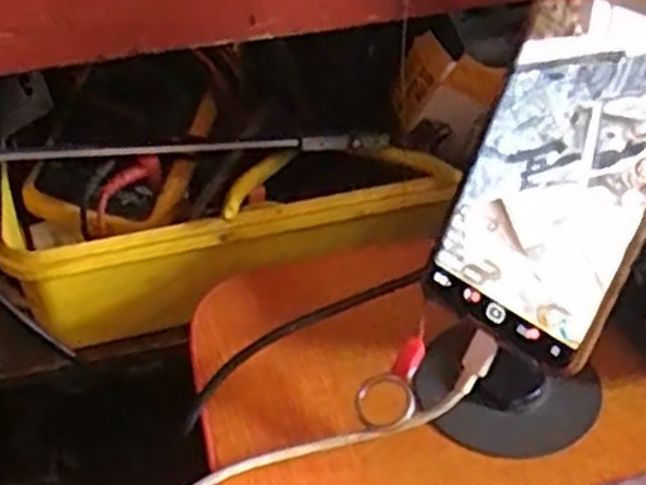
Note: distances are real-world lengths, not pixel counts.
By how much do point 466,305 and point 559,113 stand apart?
8.5 cm

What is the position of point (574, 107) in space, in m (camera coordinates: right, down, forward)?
(0.093, -0.050, 0.322)

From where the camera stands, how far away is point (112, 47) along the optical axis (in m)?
0.379

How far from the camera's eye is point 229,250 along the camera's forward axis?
48.6 cm

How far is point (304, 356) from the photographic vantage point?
16.27 inches

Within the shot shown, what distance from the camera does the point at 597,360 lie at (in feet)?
1.310

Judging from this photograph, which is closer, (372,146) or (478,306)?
(478,306)

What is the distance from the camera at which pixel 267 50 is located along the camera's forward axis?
20.93 inches

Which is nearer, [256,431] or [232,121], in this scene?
[256,431]

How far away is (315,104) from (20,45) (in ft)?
0.770

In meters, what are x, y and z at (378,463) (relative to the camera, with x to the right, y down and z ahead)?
(0.023, 0.092, 0.369)

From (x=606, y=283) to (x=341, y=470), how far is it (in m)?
0.133

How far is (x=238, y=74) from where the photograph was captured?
540 millimetres

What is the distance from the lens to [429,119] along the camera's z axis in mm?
523

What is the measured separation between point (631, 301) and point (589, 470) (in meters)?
0.083

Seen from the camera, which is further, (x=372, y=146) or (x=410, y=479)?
(x=372, y=146)

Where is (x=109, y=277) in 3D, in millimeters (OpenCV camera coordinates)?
(-114, 19, 477)

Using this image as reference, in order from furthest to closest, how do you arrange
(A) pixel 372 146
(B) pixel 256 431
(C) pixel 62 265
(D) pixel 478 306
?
(A) pixel 372 146
(C) pixel 62 265
(B) pixel 256 431
(D) pixel 478 306

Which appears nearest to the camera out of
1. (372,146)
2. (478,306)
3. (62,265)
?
(478,306)

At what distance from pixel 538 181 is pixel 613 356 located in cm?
11.7

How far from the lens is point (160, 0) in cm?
36.9

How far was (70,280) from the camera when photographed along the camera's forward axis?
47.2cm

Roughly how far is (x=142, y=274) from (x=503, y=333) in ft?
0.721
